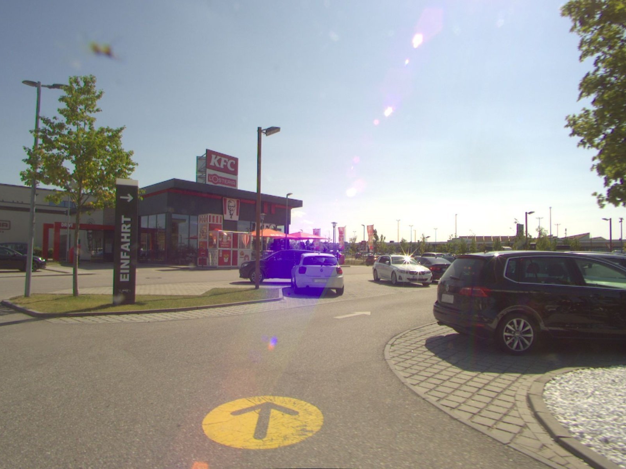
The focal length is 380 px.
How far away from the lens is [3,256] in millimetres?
20695

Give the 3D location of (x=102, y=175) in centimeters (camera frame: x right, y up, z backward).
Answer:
(-567, 153, -1032)

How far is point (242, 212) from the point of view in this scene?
36842 millimetres

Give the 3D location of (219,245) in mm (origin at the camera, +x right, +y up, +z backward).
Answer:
(-6926, -793, -28356)

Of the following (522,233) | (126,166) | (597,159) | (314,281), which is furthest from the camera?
(522,233)

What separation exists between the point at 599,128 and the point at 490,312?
10.9 ft

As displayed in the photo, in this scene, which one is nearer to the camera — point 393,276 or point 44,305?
point 44,305

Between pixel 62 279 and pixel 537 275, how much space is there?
18.4m

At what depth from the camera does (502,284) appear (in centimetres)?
579

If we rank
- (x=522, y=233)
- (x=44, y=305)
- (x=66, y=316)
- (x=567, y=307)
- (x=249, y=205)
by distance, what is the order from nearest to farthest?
1. (x=567, y=307)
2. (x=66, y=316)
3. (x=44, y=305)
4. (x=249, y=205)
5. (x=522, y=233)

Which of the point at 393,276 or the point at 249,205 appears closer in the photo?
the point at 393,276

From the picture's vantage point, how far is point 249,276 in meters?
18.3

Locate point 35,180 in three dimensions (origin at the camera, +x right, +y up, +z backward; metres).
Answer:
(-7.82, 1.47, -10.78)

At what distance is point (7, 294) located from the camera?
11572mm

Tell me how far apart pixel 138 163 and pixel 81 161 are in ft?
4.71

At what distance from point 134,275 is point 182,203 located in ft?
77.4

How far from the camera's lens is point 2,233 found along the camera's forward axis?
4965cm

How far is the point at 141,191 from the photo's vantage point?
11270 millimetres

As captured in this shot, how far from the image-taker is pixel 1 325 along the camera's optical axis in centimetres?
714

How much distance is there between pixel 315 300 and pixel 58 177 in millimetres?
7719

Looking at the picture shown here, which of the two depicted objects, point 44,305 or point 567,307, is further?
point 44,305

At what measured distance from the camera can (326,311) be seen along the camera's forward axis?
9817mm

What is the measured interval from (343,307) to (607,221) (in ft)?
147
